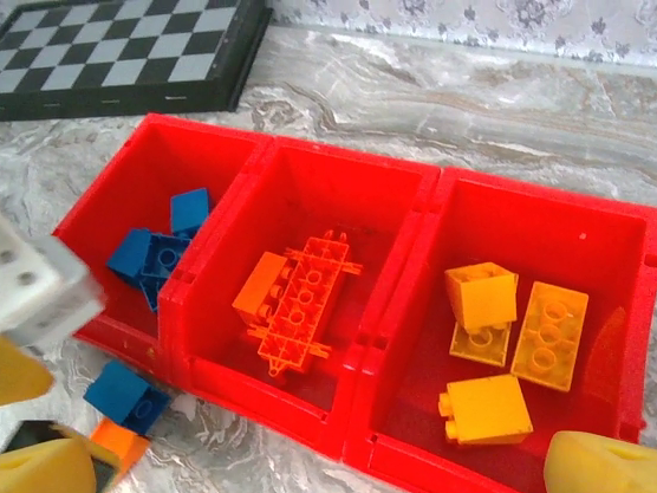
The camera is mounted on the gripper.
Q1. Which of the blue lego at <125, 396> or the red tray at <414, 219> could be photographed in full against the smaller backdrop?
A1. The blue lego.

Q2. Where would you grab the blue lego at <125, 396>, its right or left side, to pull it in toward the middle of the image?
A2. Right.

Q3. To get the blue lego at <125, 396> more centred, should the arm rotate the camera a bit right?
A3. No.

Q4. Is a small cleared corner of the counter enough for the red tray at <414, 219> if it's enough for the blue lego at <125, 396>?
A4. No.

